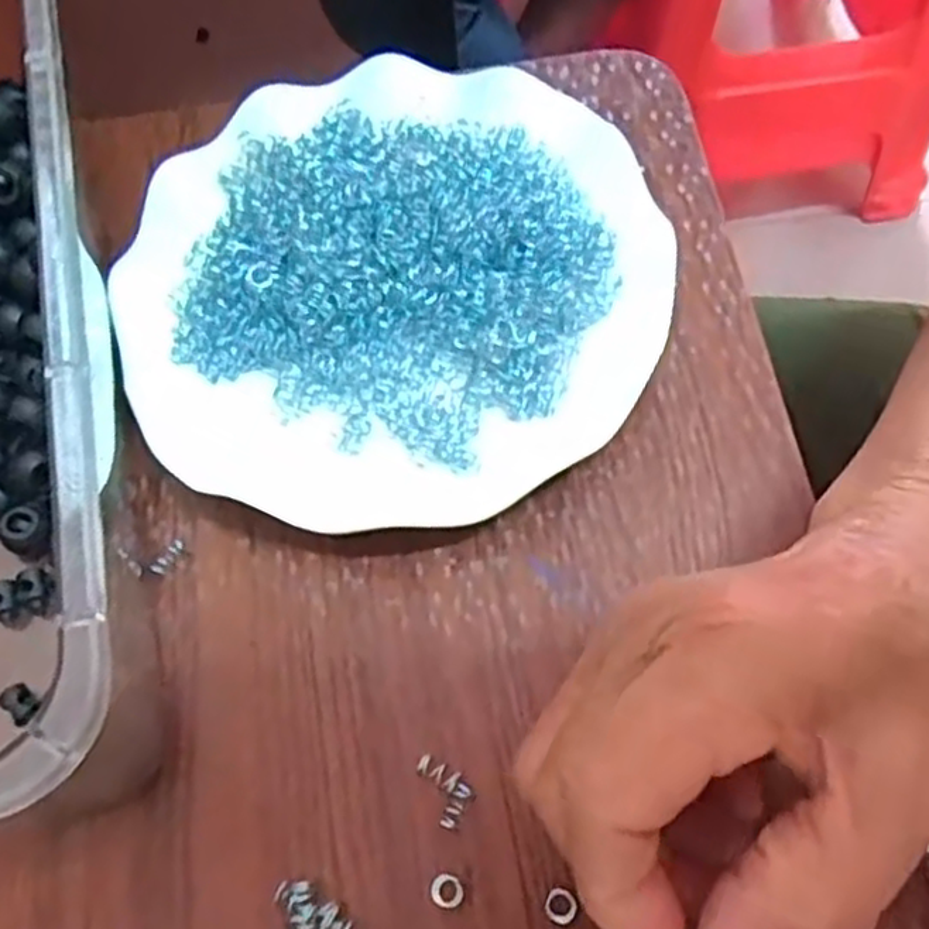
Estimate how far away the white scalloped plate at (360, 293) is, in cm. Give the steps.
Edge pixels: (108, 293), (674, 293)
Actual size ~ 19.4 cm
Size in pixels = 674 - 108 = 566 px
Focal length ~ 900 px
Depth = focal length * actual size / size in pixels = 900 * 19.4 / 566 = 30.8 cm
